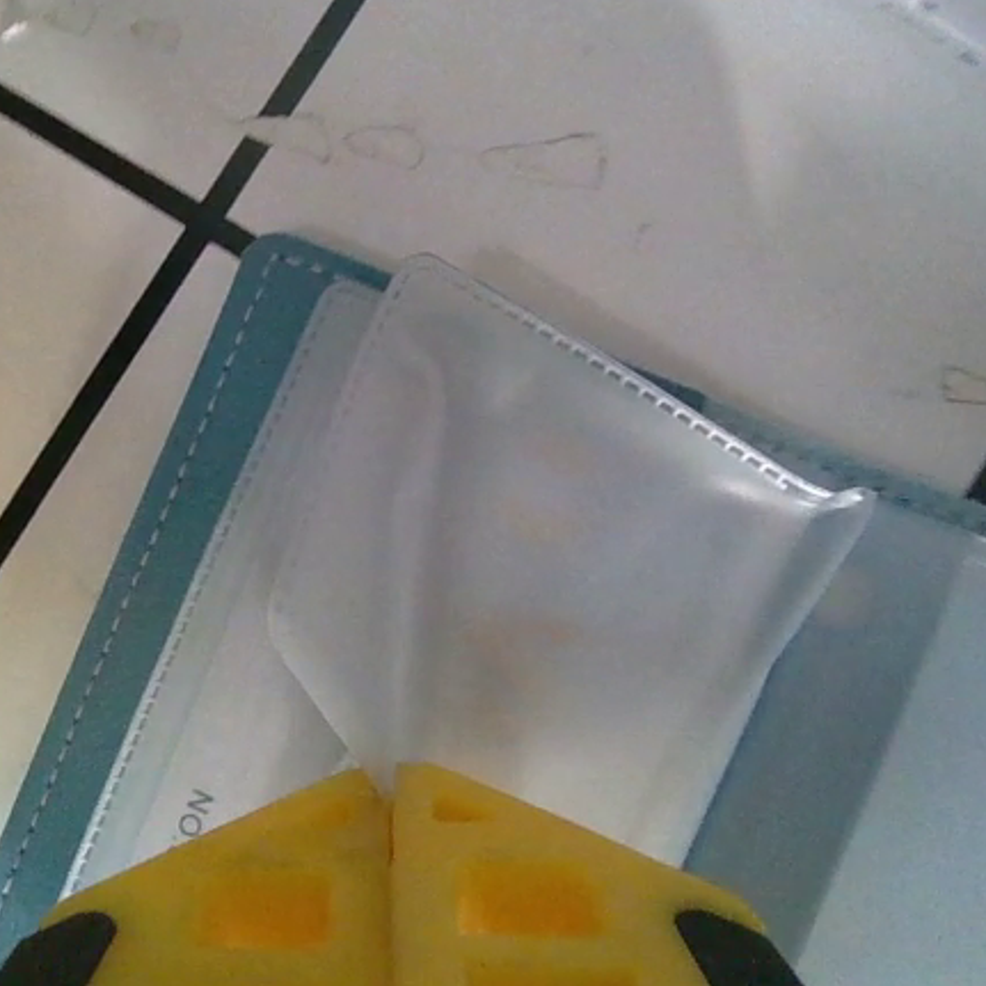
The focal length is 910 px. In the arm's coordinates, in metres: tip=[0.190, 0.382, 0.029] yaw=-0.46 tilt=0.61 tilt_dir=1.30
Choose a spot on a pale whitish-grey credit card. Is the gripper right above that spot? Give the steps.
Pale whitish-grey credit card: pixel (220, 717)
Where the gripper would land: (398, 802)
Error right in the picture ≈ -0.021 m
Error up in the picture ≈ 0.009 m
Picture right, in the arm's axes = (cos(yaw), sin(yaw)) = (cos(-0.46), sin(-0.46)) = (0.896, -0.444)
Picture up, in the arm's axes = (-sin(yaw), cos(yaw)) = (0.444, 0.896)
Move = error right × picture right + error up × picture up = -0.021 × (0.896, -0.444) + 0.009 × (0.444, 0.896) = (-0.015, 0.017) m
Goal = tip + move = (0.190, 0.382) + (-0.015, 0.017) = (0.175, 0.399) m
Distance to move = √((-0.015)² + 0.017²) = 0.023 m
Lined up (within 0.02 m)? 0.023 ≥ 0.02, so no
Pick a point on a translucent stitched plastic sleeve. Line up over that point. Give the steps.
Translucent stitched plastic sleeve: pixel (577, 550)
Where the gripper would land: (398, 802)
Error right in the picture ≈ 0.021 m
Error up in the picture ≈ 0.028 m
Picture right, in the arm's axes = (cos(yaw), sin(yaw)) = (cos(-0.46), sin(-0.46)) = (0.896, -0.444)
Picture up, in the arm's axes = (-sin(yaw), cos(yaw)) = (0.444, 0.896)
Move = error right × picture right + error up × picture up = 0.021 × (0.896, -0.444) + 0.028 × (0.444, 0.896) = (0.031, 0.016) m
Goal = tip + move = (0.190, 0.382) + (0.031, 0.016) = (0.221, 0.398) m
Distance to move = √(0.031² + 0.016²) = 0.035 m
Lined up before moving (within 0.02 m)? 0.035 ≥ 0.02, so no
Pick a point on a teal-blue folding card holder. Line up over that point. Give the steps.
Teal-blue folding card holder: pixel (149, 570)
Where the gripper would land: (398, 802)
Error right in the picture ≈ -0.031 m
Error up in the picture ≈ 0.027 m
Picture right, in the arm's axes = (cos(yaw), sin(yaw)) = (cos(-0.46), sin(-0.46)) = (0.896, -0.444)
Picture up, in the arm's axes = (-sin(yaw), cos(yaw)) = (0.444, 0.896)
Move = error right × picture right + error up × picture up = -0.031 × (0.896, -0.444) + 0.027 × (0.444, 0.896) = (-0.016, 0.038) m
Goal = tip + move = (0.190, 0.382) + (-0.016, 0.038) = (0.174, 0.420) m
Distance to move = √((-0.016)² + 0.038²) = 0.041 m
Lined up before moving (within 0.02 m)? 0.041 ≥ 0.02, so no
